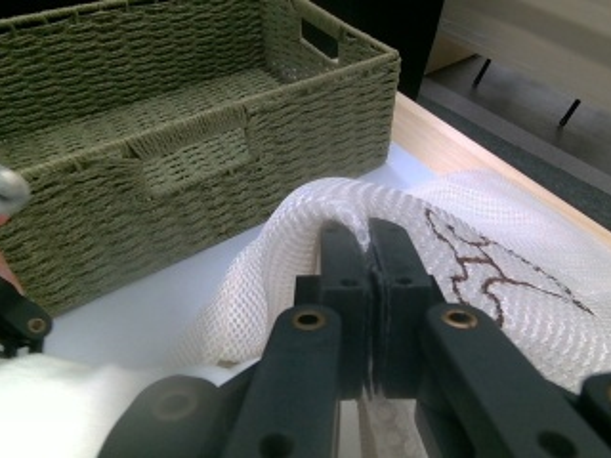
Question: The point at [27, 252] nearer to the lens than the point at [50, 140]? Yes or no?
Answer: yes

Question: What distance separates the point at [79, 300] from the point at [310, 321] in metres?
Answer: 0.302 m

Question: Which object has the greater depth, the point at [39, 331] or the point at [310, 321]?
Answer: the point at [39, 331]

